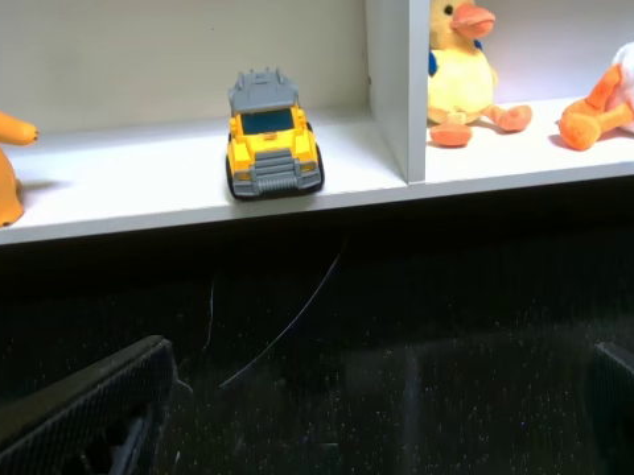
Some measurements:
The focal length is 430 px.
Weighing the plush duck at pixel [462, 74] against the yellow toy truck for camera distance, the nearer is the yellow toy truck.
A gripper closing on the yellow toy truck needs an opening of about 54mm.
